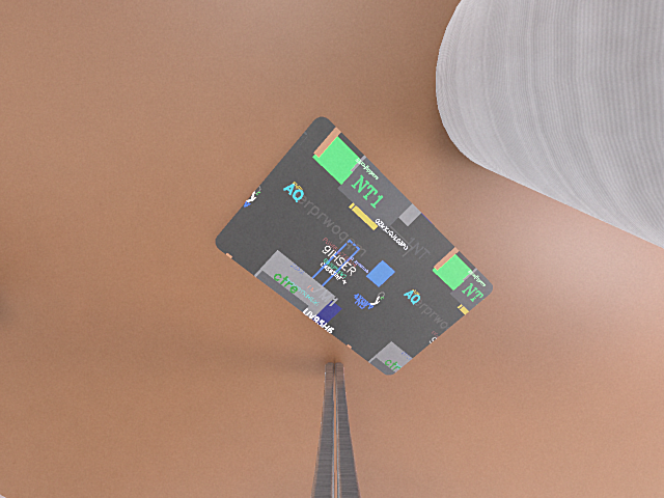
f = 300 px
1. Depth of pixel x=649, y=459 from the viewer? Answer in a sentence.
Along the camera's viewing axis, pixel x=649, y=459 is 0.15 m out.
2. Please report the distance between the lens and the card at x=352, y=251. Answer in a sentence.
The depth of the card at x=352, y=251 is 0.10 m.
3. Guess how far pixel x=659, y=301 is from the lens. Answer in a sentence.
Pixel x=659, y=301 has a depth from the camera of 0.11 m.
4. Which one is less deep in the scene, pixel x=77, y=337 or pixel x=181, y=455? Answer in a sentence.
Weighing pixel x=77, y=337 against pixel x=181, y=455 for camera distance, the nearer is pixel x=77, y=337.
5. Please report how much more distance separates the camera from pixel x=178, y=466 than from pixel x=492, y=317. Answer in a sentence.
Relative to the camera, pixel x=178, y=466 is deeper than pixel x=492, y=317 by 0.02 m.
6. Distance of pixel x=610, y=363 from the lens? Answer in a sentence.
The range from the camera to pixel x=610, y=363 is 0.12 m.
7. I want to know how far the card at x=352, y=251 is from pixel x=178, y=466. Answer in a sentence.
The distance separating the card at x=352, y=251 and pixel x=178, y=466 is roughly 0.13 m.
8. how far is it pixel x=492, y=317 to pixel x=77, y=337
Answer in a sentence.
The 3D distance between pixel x=492, y=317 and pixel x=77, y=337 comes to 0.15 m.
